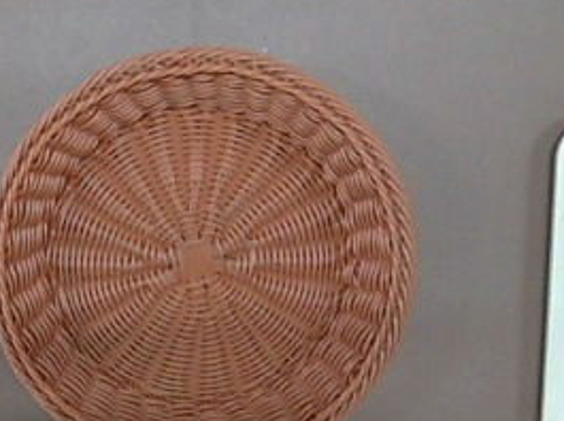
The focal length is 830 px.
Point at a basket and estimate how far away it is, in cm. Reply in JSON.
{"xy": [201, 254], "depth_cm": 59.9}
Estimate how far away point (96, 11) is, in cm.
58.4
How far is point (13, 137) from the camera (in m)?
0.60
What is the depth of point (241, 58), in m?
0.53
